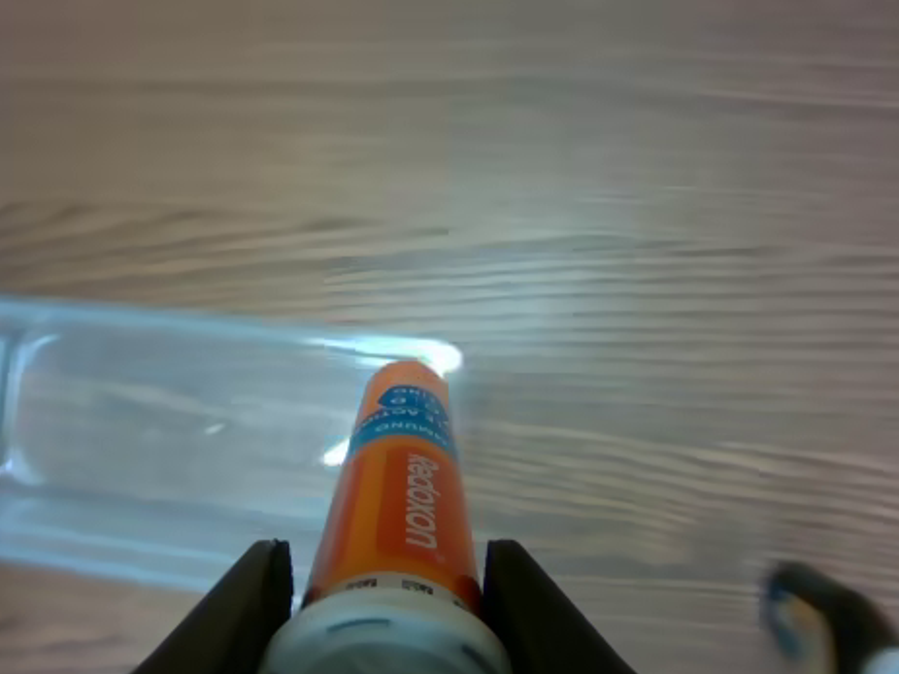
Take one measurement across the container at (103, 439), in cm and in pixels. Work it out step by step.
Real size ~ 17.9 cm
Edge pixels: (139, 582), (166, 311)
Apparent size = sqrt((166 - 139)**2 + (582 - 311)**2) = 272 px
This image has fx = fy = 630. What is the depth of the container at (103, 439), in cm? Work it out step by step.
Distance = focal length * real size / apparent size = 630 * 17.9 / 272 = 41.5 cm
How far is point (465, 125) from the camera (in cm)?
40.1
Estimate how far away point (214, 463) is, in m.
0.41
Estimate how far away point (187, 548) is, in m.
0.41
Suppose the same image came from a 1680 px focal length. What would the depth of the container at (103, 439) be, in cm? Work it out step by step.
Distance = focal length * real size / apparent size = 1680 * 17.9 / 272 = 110.6 cm
